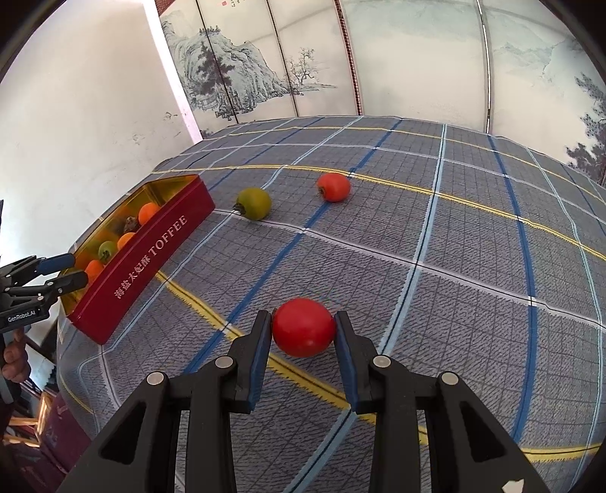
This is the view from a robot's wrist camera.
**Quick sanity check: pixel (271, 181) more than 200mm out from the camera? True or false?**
true

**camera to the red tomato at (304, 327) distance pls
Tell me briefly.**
Along the camera's viewing axis, the red tomato at (304, 327) is 106mm out.

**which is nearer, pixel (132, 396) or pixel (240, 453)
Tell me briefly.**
In the depth comparison of pixel (132, 396) and pixel (240, 453), the closer one is pixel (132, 396).

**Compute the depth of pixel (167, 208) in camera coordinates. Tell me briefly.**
Relative to the camera, pixel (167, 208) sits at a depth of 226mm.

